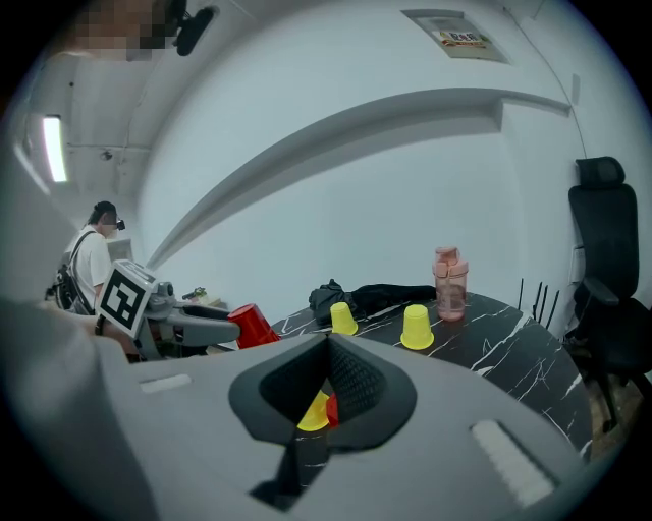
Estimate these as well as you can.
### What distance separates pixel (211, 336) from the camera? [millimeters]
154

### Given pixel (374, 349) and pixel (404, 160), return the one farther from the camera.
pixel (404, 160)

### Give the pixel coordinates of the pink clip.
Not in view

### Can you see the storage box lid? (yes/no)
No

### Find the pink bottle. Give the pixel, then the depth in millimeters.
(446, 270), 280 mm

